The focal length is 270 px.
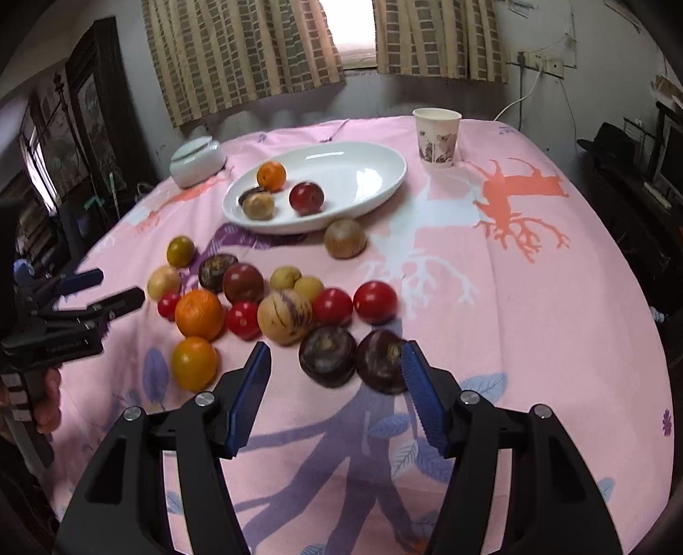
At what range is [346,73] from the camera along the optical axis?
83.7cm

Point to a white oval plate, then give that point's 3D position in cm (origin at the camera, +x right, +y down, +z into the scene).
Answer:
(376, 166), at (5.2, -16.5, 36.8)

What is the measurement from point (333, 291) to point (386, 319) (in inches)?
1.75

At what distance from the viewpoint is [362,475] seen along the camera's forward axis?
0.408 ft

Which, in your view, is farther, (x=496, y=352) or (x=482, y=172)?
(x=482, y=172)

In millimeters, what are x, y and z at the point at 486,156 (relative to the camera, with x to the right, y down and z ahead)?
(243, -203, 362)

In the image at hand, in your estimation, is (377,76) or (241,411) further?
(377,76)

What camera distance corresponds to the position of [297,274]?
22.9cm

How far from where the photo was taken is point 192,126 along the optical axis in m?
1.103

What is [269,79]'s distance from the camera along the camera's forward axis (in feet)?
2.460

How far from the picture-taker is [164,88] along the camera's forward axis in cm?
85.3

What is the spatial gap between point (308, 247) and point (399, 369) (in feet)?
0.555

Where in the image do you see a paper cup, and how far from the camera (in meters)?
(436, 138), 0.319 meters

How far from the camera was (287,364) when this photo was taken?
18.7 cm

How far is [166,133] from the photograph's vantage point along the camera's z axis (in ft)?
3.763

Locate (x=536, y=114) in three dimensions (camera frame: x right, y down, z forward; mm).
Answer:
(790, -660, 695)

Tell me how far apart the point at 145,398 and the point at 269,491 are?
0.144 m

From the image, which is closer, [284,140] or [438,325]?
[438,325]

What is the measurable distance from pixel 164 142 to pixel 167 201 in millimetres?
1191
